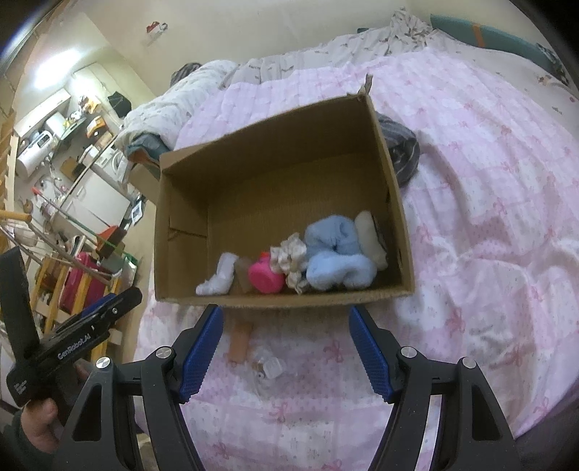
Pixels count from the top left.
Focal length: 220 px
Along the viewing direction, how far away is the open cardboard box located at (275, 174)?
Answer: 303 millimetres
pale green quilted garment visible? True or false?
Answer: False
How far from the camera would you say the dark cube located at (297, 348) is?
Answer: Not found
